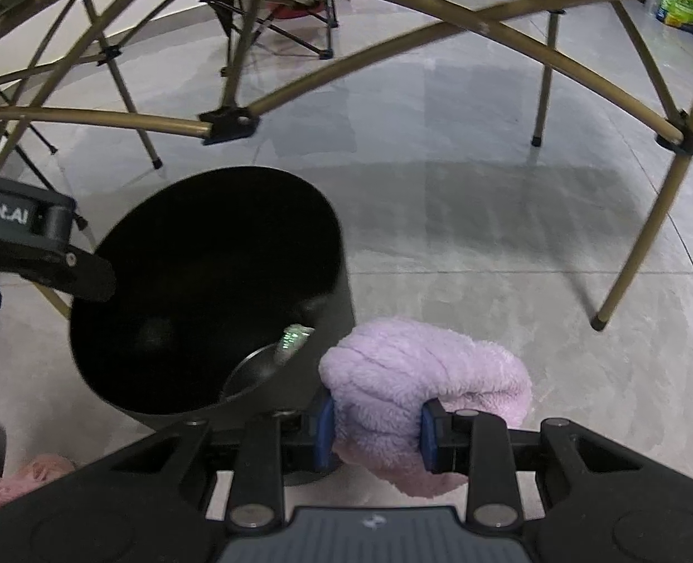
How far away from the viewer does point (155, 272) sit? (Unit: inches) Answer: Approx. 14.4 in.
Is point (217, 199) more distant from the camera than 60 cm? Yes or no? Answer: No.
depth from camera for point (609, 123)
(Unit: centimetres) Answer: Approx. 78.1 cm.
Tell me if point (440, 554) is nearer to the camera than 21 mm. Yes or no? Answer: No.
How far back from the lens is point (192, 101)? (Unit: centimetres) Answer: Approx. 106.2 cm.
